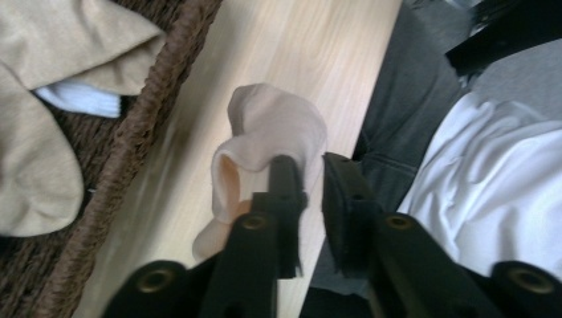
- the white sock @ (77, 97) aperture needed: 2.0 cm
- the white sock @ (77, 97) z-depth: 18.9 cm
